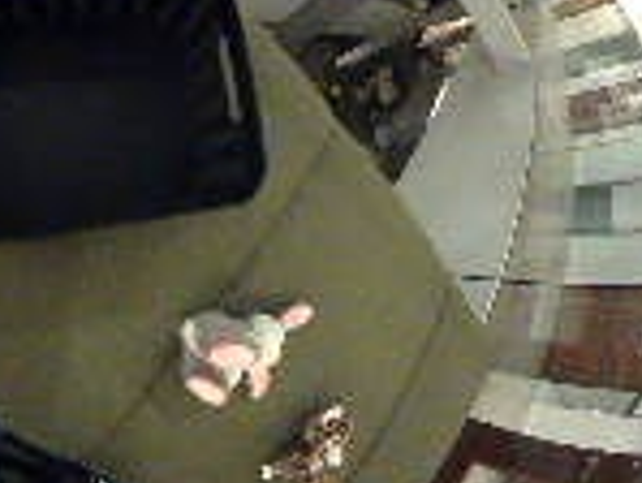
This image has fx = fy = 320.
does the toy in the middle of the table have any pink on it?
yes, it has pink parts.
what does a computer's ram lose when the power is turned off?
it loses the data it was holding, since ram is temporary memory.
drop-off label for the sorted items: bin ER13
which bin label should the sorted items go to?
they should go to bin ER13.
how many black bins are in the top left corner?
there's one black bin there.
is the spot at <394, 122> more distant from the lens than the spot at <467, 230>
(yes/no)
Yes.
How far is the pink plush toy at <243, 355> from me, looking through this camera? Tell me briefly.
The depth of the pink plush toy at <243, 355> is 37.7 cm.
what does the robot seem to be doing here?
it looks like it's picking up small toys and maybe putting them in the bin.
